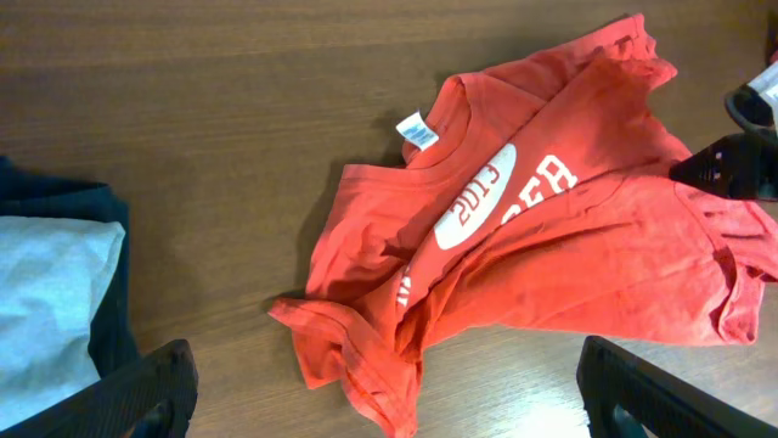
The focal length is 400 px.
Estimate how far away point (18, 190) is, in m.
0.320
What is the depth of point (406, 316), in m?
0.382
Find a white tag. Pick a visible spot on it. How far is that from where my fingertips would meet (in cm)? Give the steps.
Where the fingertips would meet: pixel (386, 359), depth ≈ 9.5 cm
White tag: pixel (415, 129), depth ≈ 41.2 cm
Forward = object depth - fingertip depth = 41.2 - 9.5 = 31.7 cm
Right of the fingertips ≈ 2.7 cm
Down from the fingertips ≈ -12.7 cm
Straight-line distance = √(forward² + right² + down²) = √(31.7² + 2.7² + (-12.7)²) = 34.3 cm
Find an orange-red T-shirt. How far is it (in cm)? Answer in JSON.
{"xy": [533, 230], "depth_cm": 44.2}
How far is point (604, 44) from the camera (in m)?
0.514
